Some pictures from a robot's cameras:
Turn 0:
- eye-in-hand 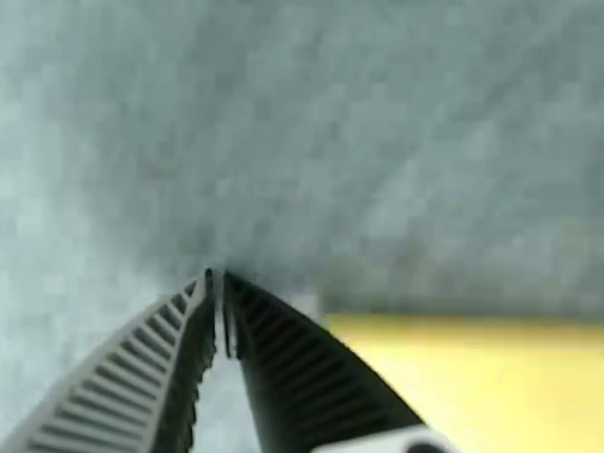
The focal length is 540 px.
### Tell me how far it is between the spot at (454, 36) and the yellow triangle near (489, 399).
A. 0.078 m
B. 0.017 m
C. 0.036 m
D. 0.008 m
A

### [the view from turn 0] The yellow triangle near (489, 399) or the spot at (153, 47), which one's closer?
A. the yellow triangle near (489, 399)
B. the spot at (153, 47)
B

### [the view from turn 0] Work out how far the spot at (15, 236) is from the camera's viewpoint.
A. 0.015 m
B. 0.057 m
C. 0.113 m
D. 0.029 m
C

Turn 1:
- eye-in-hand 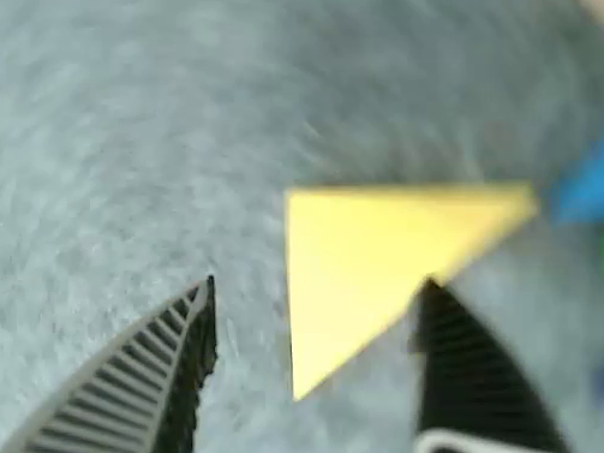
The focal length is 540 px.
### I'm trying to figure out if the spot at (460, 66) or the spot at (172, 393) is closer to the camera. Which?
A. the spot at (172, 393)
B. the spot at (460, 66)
A

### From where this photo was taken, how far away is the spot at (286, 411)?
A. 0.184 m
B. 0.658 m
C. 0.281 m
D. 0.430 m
A

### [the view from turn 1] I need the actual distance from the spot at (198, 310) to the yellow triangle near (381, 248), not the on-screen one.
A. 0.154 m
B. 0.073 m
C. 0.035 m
B

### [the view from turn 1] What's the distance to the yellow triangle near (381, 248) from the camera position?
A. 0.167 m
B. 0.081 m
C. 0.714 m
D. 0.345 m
A

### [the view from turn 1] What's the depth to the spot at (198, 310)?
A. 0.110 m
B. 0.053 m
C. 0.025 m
A

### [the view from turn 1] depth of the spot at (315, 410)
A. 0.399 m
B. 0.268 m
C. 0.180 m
C

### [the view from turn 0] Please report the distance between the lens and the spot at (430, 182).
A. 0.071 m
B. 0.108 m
B

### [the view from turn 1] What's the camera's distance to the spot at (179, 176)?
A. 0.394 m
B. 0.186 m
B

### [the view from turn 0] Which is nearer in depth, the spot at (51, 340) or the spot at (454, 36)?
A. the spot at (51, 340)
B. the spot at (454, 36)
B

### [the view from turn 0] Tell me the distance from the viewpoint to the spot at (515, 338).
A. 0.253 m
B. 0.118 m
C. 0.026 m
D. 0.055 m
B

